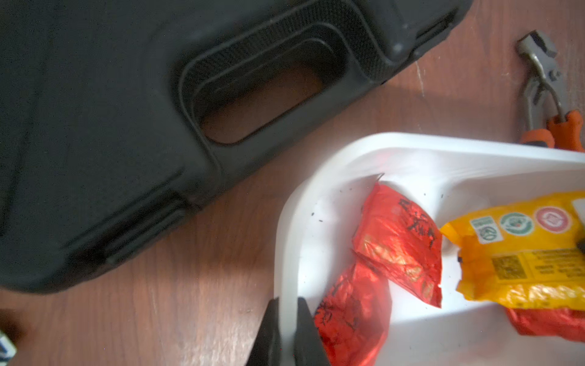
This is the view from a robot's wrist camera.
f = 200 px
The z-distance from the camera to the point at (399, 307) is 6.3 inches.
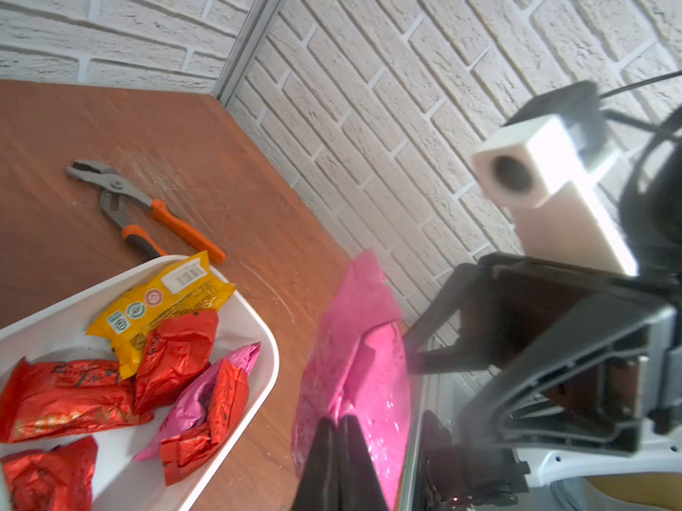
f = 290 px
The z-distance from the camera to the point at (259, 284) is 16.6 inches.
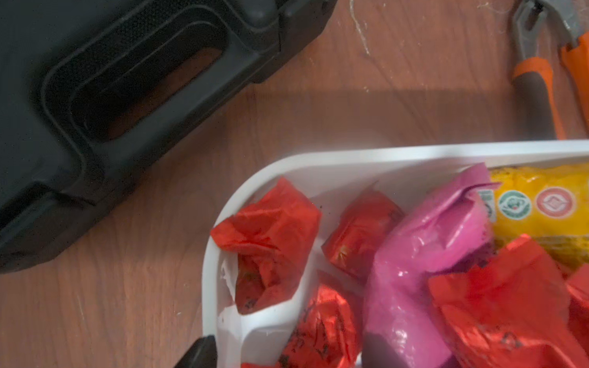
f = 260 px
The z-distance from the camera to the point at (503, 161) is 5.5 inches.
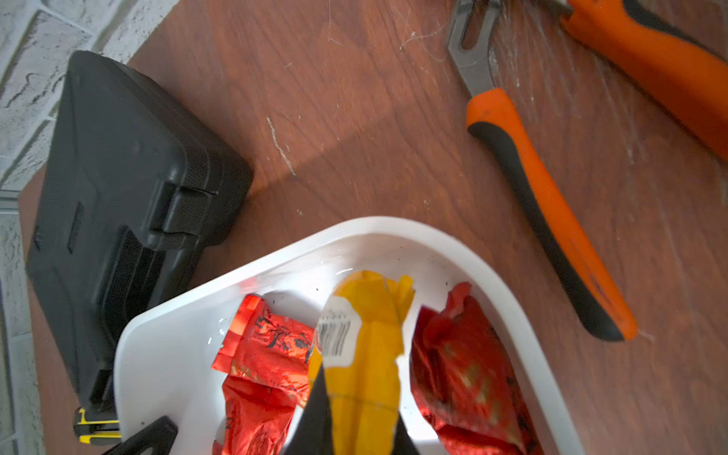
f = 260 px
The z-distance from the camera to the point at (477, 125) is 4.7 inches.
